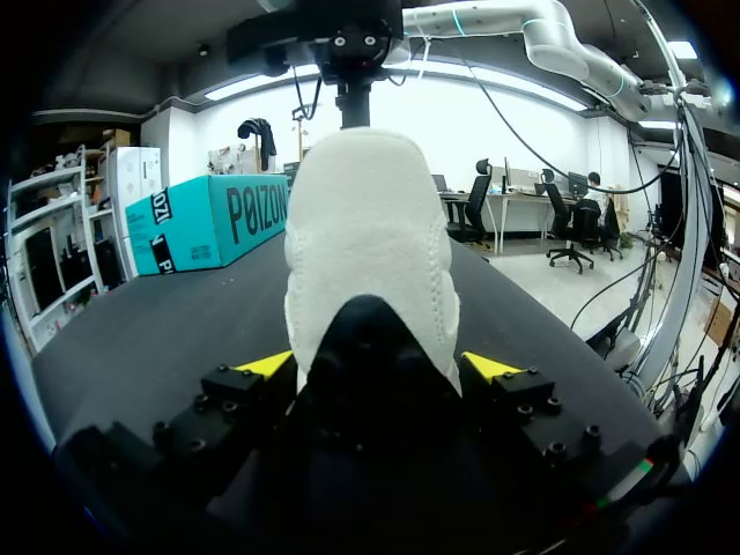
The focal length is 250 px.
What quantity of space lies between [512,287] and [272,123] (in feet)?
11.594

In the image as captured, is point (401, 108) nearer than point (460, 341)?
No

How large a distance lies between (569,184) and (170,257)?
449.5cm

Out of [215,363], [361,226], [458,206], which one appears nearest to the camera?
[361,226]

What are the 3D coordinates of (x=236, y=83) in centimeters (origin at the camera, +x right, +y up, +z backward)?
(-177.5, 241.3, -202.5)

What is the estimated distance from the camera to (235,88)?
6.999 ft

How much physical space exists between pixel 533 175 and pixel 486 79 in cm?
161.3

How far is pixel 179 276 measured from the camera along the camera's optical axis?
1.072 feet

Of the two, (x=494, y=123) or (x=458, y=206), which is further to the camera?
(x=494, y=123)

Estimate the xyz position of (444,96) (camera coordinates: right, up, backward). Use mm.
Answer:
(927, 2344, -2539)

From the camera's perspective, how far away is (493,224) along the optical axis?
287.6 cm

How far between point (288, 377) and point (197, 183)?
0.372m

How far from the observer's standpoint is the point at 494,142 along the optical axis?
2.775 metres

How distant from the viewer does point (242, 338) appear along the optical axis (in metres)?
0.169

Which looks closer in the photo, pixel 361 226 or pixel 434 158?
pixel 361 226

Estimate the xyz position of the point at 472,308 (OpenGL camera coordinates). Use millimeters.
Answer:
(85, -31, -200)

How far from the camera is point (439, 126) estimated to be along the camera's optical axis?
8.921 ft

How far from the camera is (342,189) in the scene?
6.1 cm

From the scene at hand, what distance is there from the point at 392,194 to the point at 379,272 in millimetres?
21

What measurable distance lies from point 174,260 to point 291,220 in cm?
44.2

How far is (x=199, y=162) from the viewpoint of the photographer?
9.074 ft

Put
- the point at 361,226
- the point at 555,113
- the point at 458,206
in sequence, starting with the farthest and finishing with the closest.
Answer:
the point at 555,113
the point at 458,206
the point at 361,226

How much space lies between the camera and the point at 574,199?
260.8 cm
